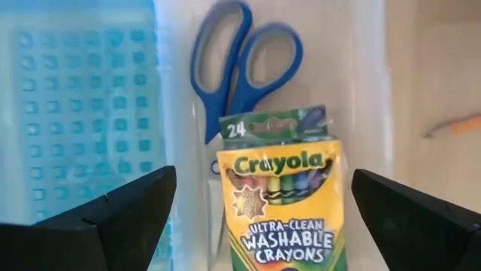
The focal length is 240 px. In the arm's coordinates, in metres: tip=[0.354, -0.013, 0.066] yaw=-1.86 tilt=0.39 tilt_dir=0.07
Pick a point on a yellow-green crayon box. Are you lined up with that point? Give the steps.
Yellow-green crayon box: pixel (282, 196)
Spot straight below the gripper: (268, 172)
Gap right in the picture ≈ 0.007 m
Gap up in the picture ≈ -0.014 m
Picture right, in the arm's axes = (cos(yaw), sin(yaw)) = (cos(-1.86), sin(-1.86)) = (-0.285, -0.958)
Picture up, in the arm's axes = (-sin(yaw), cos(yaw)) = (0.958, -0.285)
Move = gap right × picture right + gap up × picture up = 0.007 × (-0.285, -0.958) + (-0.014) × (0.958, -0.285) = (-0.015, -0.003) m
New position = tip + move = (0.354, -0.013) + (-0.015, -0.003) = (0.339, -0.016) m
Distance to move = √((-0.015)² + (-0.003)²) = 0.015 m
Lined up (within 0.02 m)? 0.015 < 0.02, so yes
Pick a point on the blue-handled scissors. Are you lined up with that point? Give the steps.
Blue-handled scissors: pixel (240, 64)
Spot straight below the gripper: (268, 172)
Gap right in the picture ≈ -0.020 m
Gap up in the picture ≈ 0.072 m
Picture right, in the arm's axes = (cos(yaw), sin(yaw)) = (cos(-1.86), sin(-1.86)) = (-0.285, -0.958)
Picture up, in the arm's axes = (-sin(yaw), cos(yaw)) = (0.958, -0.285)
Move = gap right × picture right + gap up × picture up = -0.020 × (-0.285, -0.958) + 0.072 × (0.958, -0.285) = (0.075, -0.001) m
New position = tip + move = (0.354, -0.013) + (0.075, -0.001) = (0.429, -0.014) m
Distance to move = √(0.075² + (-0.001)²) = 0.075 m
Lined up (within 0.02 m)? 0.075 ≥ 0.02, so no
